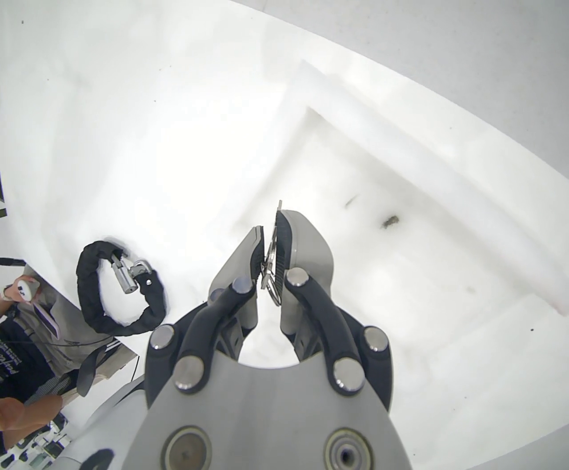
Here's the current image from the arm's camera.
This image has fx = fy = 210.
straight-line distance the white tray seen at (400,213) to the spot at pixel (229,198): 6.6 inches
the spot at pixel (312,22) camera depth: 6.0 inches
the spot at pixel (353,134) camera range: 6.6 inches
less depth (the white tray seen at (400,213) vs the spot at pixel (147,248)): the white tray seen at (400,213)
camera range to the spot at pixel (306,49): 6.3 inches
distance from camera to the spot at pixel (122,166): 10.4 inches
